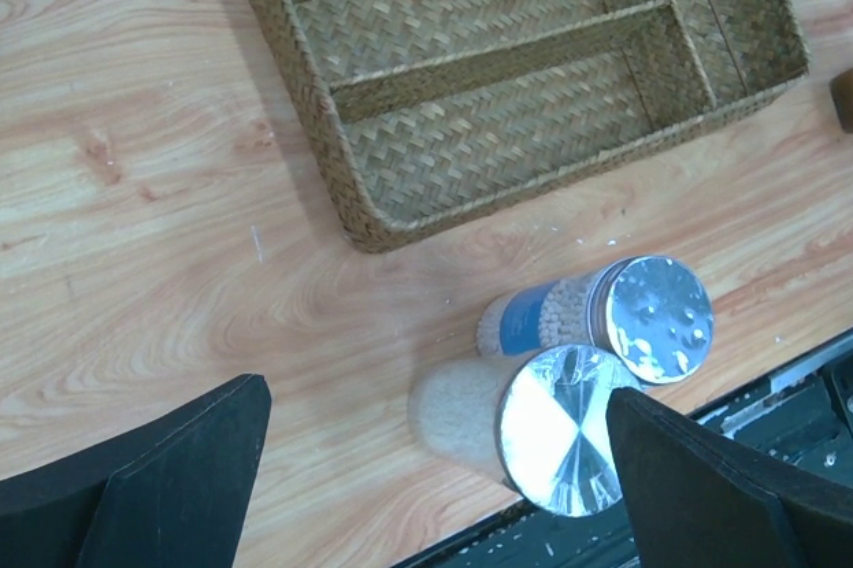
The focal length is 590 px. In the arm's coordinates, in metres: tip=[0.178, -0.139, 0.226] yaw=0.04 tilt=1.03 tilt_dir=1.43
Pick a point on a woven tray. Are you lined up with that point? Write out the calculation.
Woven tray: pixel (481, 91)
Where the gripper would land, going straight down: (333, 392)
Gap right in the image ≈ 0.092 m
Gap up in the image ≈ 0.206 m
Image right, in the arm's axes = (cos(yaw), sin(yaw)) = (cos(0.04), sin(0.04)) = (0.999, 0.040)
Image up, in the arm's axes = (-sin(yaw), cos(yaw)) = (-0.040, 0.999)
Move = gap right × image right + gap up × image up = 0.092 × (0.999, 0.040) + 0.206 × (-0.040, 0.999) = (0.084, 0.209) m
Goal = tip + move = (0.178, -0.139) + (0.084, 0.209) = (0.262, 0.070) m
Length of the move = √(0.084² + 0.209²) = 0.225 m
Lined up (within 0.02 m)? 0.225 ≥ 0.02, so no
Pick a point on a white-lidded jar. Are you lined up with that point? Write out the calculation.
White-lidded jar: pixel (634, 310)
Where the gripper would land, going straight down: (333, 392)
Gap right in the image ≈ 0.109 m
Gap up in the image ≈ 0.036 m
Image right, in the arm's axes = (cos(yaw), sin(yaw)) = (cos(0.04), sin(0.04)) = (0.999, 0.040)
Image up, in the arm's axes = (-sin(yaw), cos(yaw)) = (-0.040, 0.999)
Move = gap right × image right + gap up × image up = 0.109 × (0.999, 0.040) + 0.036 × (-0.040, 0.999) = (0.107, 0.040) m
Goal = tip + move = (0.178, -0.139) + (0.107, 0.040) = (0.285, -0.099) m
Length of the move = √(0.107² + 0.040²) = 0.114 m
Lined up (within 0.02 m)? 0.114 ≥ 0.02, so no
